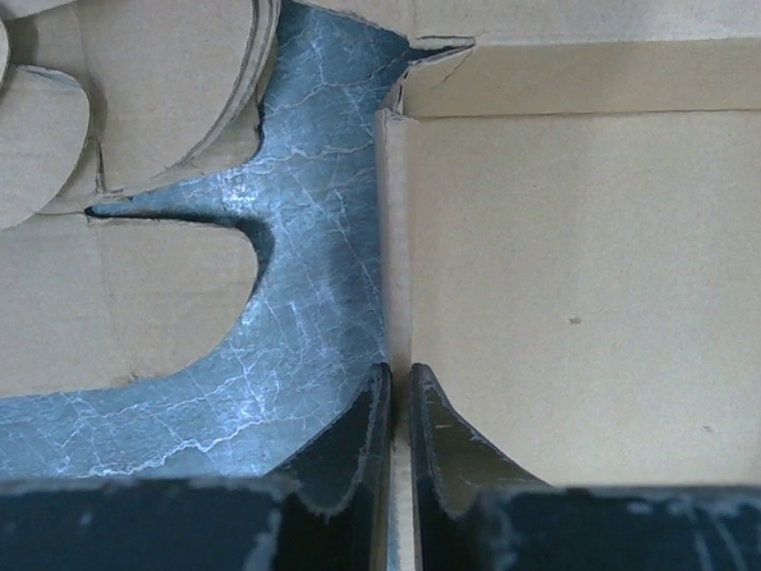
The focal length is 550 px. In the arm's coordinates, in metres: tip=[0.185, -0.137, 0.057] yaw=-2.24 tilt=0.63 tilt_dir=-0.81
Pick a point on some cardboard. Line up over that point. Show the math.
Cardboard: at (69, 304)
Spot straight below the gripper: (387, 326)
Error right in the picture ≈ -0.104 m
Error up in the picture ≈ 0.012 m
Picture right, in the arm's axes = (cos(yaw), sin(yaw)) = (cos(-2.24), sin(-2.24)) = (-0.620, -0.784)
Picture up, in the arm's axes = (-sin(yaw), cos(yaw)) = (0.784, -0.620)
Move = error right × picture right + error up × picture up = -0.104 × (-0.620, -0.784) + 0.012 × (0.784, -0.620) = (0.074, 0.074) m
New position = tip + move = (0.185, -0.137) + (0.074, 0.074) = (0.259, -0.063) m
Distance to move = √(0.074² + 0.074²) = 0.105 m
Lined up already (within 0.02 m)? 0.105 ≥ 0.02, so no
